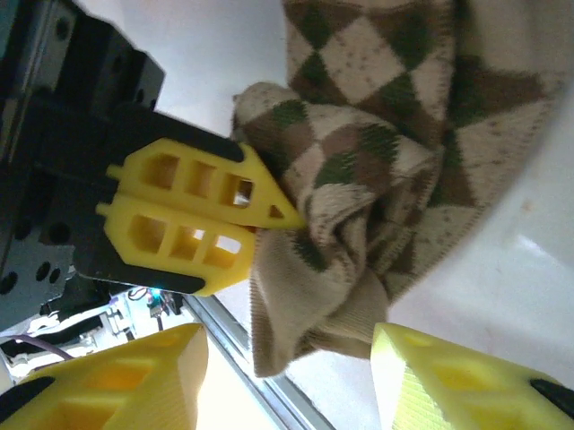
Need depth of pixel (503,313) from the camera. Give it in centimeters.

11.3 centimeters

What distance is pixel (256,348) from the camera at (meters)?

0.101 meters

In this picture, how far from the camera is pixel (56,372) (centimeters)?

6.7 centimeters

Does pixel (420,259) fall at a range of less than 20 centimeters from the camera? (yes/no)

yes

